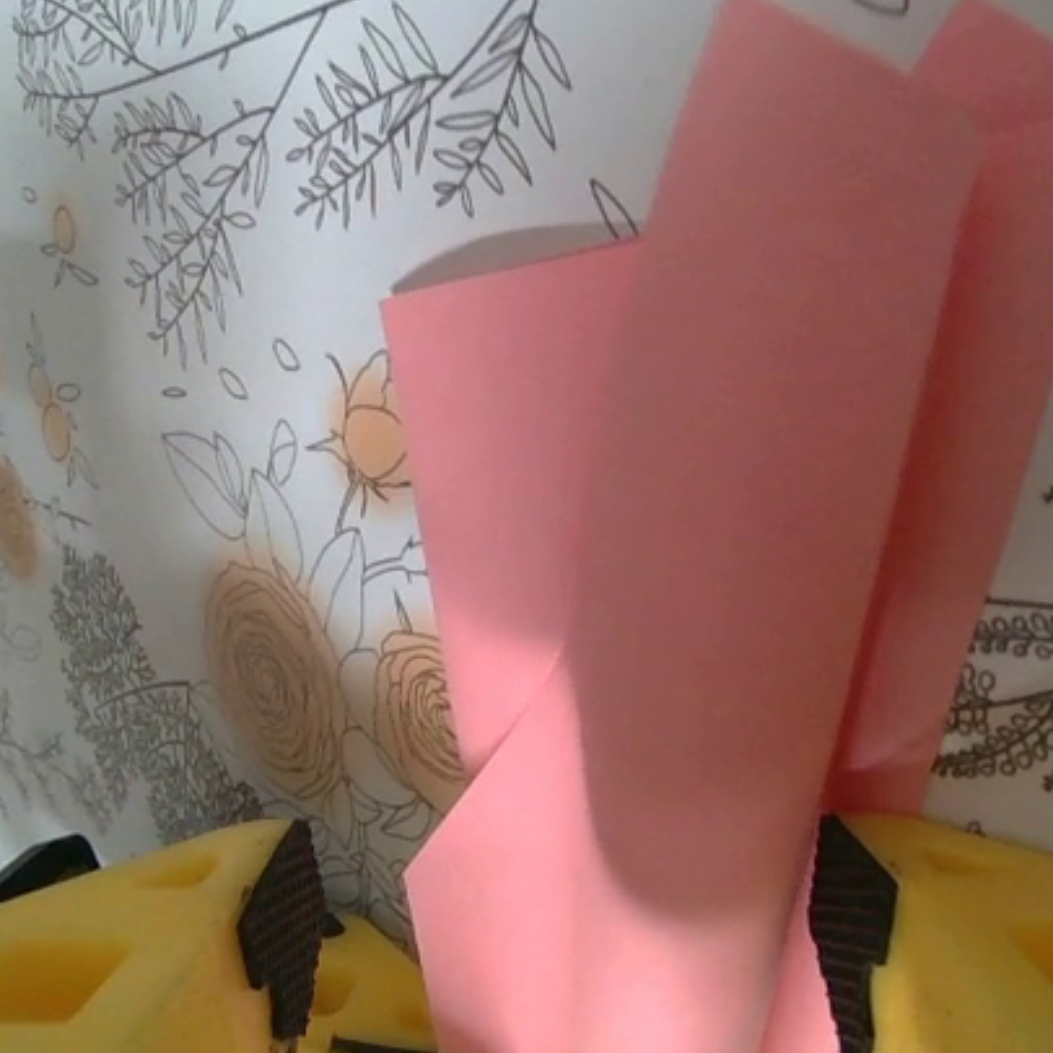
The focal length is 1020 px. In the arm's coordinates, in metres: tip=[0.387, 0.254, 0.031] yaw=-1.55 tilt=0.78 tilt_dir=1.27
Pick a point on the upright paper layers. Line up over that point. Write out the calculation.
Upright paper layers: pixel (732, 530)
Spot straight below the gripper: (620, 829)
Error right in the picture ~ 0.011 m
Error up in the picture ~ 0.032 m
Picture right, in the arm's axes = (cos(yaw), sin(yaw)) = (cos(-1.55), sin(-1.55)) = (0.021, -1.000)
Picture up, in the arm's axes = (-sin(yaw), cos(yaw)) = (1.000, 0.021)
Move = error right * picture right + error up * picture up = 0.011 * (0.021, -1.000) + 0.032 * (1.000, 0.021) = (0.032, -0.010) m
Goal = tip + move = (0.387, 0.254) + (0.032, -0.010) = (0.419, 0.244) m
Distance to move = sqrt(0.032**2 + (-0.010)**2) = 0.034 m
Lined up before moving (within 0.02 m)? 0.034 >= 0.02, so no
